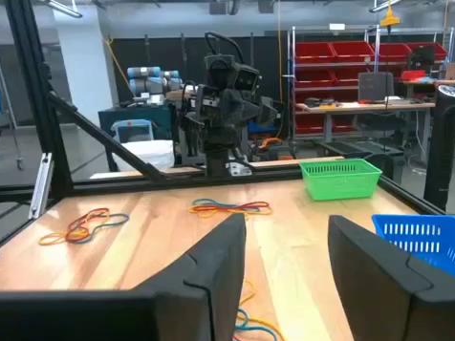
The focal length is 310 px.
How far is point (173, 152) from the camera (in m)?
2.356
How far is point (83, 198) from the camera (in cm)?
69.9
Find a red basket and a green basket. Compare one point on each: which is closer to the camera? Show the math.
Red basket: pixel (352, 52), depth: about 436.8 cm
Green basket: pixel (339, 180), depth: about 61.7 cm
Comparison: 61.7 < 436.8
Answer: green basket
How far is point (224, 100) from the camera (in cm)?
54.3
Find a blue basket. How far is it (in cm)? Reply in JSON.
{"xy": [435, 238], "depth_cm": 42.3}
